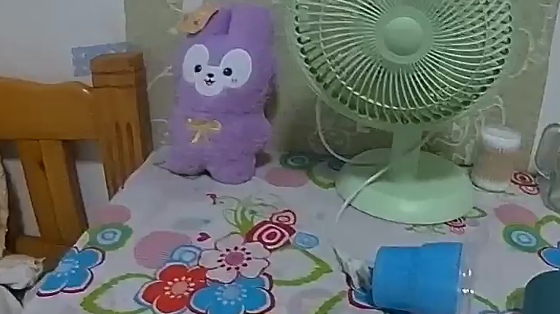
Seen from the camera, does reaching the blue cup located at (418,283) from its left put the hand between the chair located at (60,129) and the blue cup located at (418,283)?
yes
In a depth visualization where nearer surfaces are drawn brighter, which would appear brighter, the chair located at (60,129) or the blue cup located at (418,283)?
the blue cup
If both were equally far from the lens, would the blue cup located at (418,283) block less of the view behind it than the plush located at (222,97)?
yes
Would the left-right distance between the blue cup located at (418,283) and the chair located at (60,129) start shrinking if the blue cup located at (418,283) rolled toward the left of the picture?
yes
